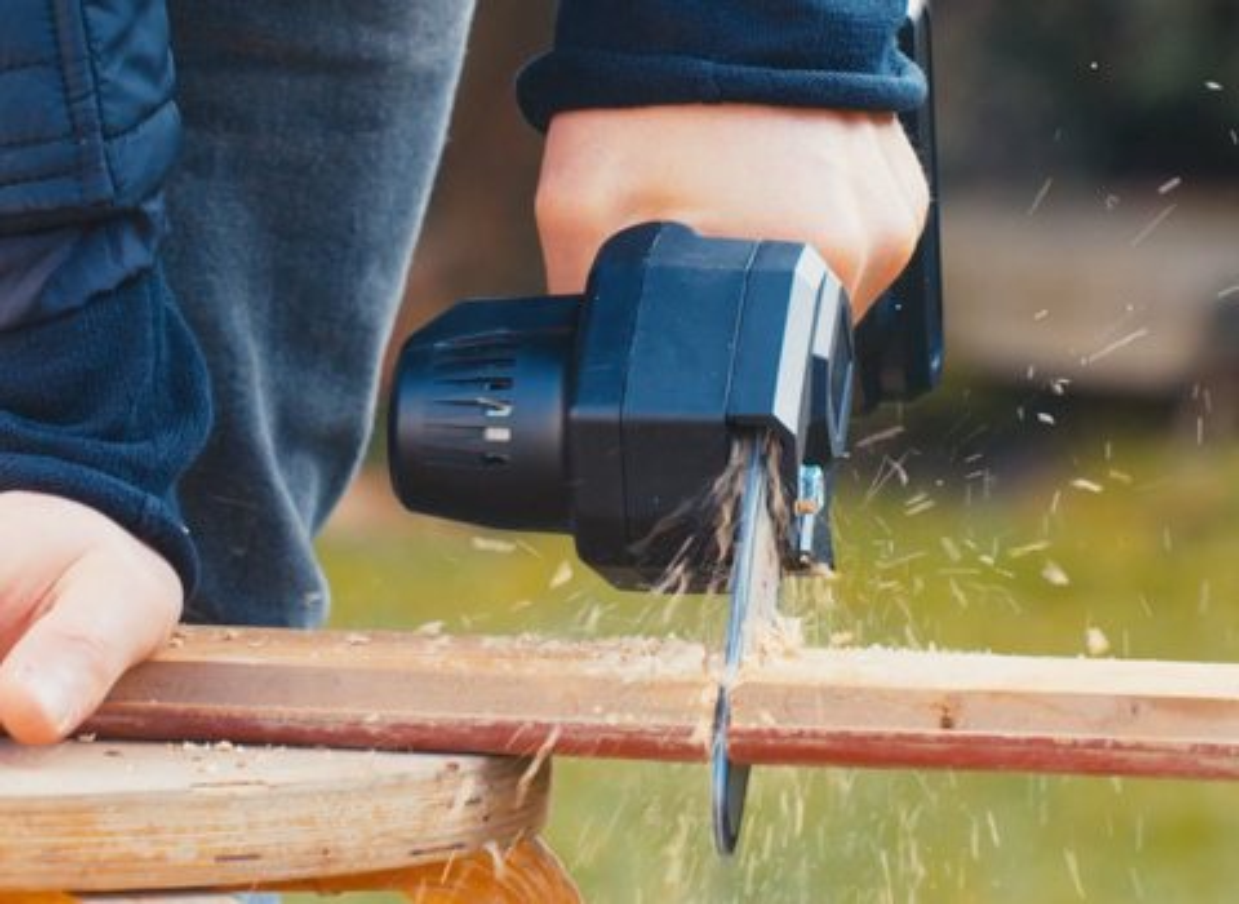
the black power tool at (x=659, y=386) distance from lens (cm): 61.2
